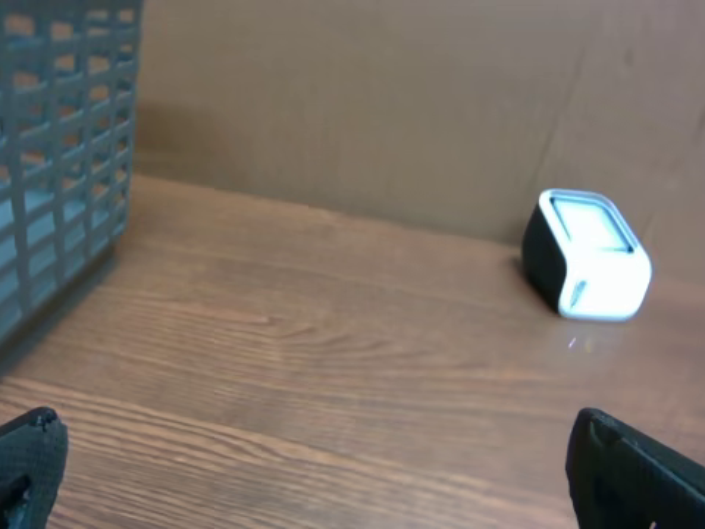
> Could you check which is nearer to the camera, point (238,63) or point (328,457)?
Point (328,457), it seems.
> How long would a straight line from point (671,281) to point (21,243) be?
65.3 cm or so.
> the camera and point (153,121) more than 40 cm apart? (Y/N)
Y.
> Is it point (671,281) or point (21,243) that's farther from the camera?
point (671,281)
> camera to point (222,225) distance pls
Maybe 53.0 cm.
